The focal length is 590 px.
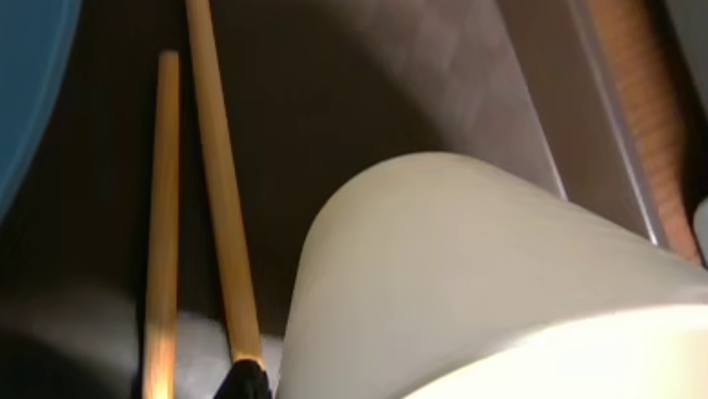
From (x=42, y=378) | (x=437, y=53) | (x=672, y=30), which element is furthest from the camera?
(x=672, y=30)

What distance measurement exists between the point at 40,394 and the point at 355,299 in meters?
0.080

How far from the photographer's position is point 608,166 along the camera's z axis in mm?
173

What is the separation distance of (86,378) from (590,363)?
0.340 ft

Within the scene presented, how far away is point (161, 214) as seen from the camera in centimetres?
12.5

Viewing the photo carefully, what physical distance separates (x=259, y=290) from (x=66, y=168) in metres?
0.052

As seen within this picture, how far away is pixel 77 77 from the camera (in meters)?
0.121

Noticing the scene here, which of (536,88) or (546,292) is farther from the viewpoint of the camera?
(536,88)

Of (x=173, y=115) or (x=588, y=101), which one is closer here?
(x=173, y=115)

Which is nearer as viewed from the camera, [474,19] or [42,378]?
[42,378]

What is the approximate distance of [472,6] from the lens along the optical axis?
0.533ft

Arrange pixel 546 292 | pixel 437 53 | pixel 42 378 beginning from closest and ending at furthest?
1. pixel 546 292
2. pixel 42 378
3. pixel 437 53

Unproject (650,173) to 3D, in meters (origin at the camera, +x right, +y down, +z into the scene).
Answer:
(0.084, -0.008, 0.183)

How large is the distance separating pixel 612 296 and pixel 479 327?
0.014 metres

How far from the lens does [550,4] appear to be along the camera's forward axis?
0.164m

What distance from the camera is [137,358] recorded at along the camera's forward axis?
0.128 m

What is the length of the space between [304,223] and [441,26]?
2.51 inches

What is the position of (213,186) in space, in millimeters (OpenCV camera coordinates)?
(-31, -3, 129)

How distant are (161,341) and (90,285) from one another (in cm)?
2.0

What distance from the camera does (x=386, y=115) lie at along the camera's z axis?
152 millimetres

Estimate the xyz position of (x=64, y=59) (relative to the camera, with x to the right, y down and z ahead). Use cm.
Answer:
(-4.0, -1.9, 7.6)

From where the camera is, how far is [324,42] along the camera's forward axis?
0.476 ft

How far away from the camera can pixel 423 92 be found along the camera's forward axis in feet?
0.514
